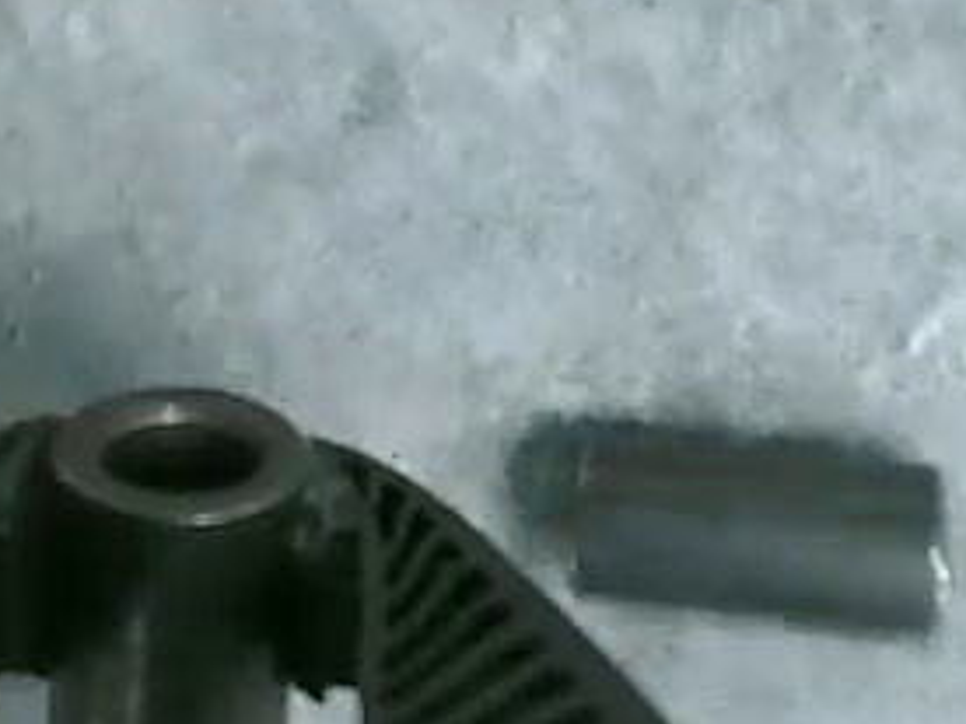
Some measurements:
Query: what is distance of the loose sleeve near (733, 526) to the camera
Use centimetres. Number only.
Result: 14.9
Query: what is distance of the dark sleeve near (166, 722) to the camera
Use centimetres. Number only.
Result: 11.1
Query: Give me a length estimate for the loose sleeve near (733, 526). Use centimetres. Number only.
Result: 3.3
